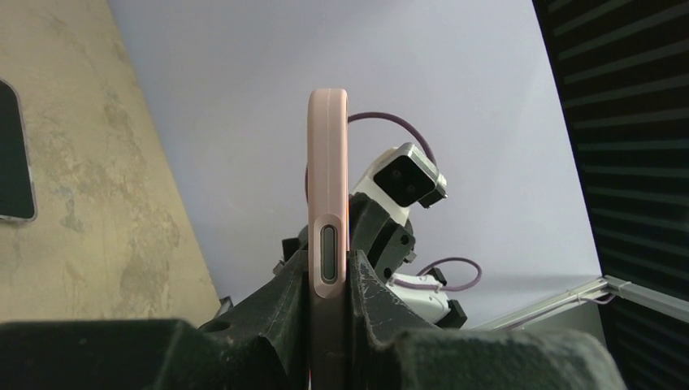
Estimate depth: the spot at pixel [131, 88]. Reply in plain English.
Answer:
665 mm or so.
how far is the spot at pixel [317, 112] from the spot at pixel [131, 88] in real life
Reply in plain English.
Answer:
roughly 722 mm
How much distance lies between the spot at pixel [657, 67] and the spot at pixel [63, 55], point to point? Reply in plain English.
Answer:
roughly 2459 mm
how far away is the spot at pixel [582, 323] from the camera in this shot
Reply in plain English.
Answer:
Looks like 2734 mm.
Is it the spot at pixel [317, 112] or the spot at pixel [665, 283] that's farther from the camera? Reply in plain English.
Answer:
Looks like the spot at pixel [665, 283].
The spot at pixel [665, 283] and the spot at pixel [582, 323]: distance? Reply in plain English.
Answer:
742 mm or so.
Depth reading at the spot at pixel [36, 244]? Reply in plain English.
Answer:
Somewhere near 334 mm.
